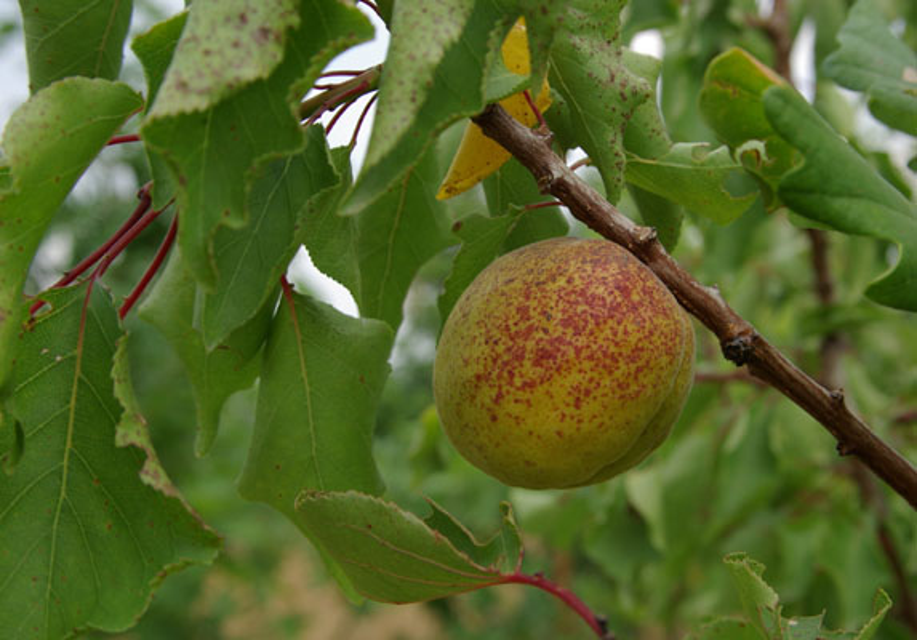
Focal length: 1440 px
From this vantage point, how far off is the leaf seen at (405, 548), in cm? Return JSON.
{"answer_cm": 23.7}

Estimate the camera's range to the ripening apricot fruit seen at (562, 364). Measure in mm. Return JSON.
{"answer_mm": 239}

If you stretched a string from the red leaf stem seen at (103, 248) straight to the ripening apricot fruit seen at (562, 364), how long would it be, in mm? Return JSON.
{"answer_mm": 84}

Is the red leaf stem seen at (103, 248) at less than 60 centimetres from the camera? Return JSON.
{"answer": true}

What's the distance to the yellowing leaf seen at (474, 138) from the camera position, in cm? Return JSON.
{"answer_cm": 27.1}

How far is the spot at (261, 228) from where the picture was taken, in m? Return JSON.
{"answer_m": 0.239}

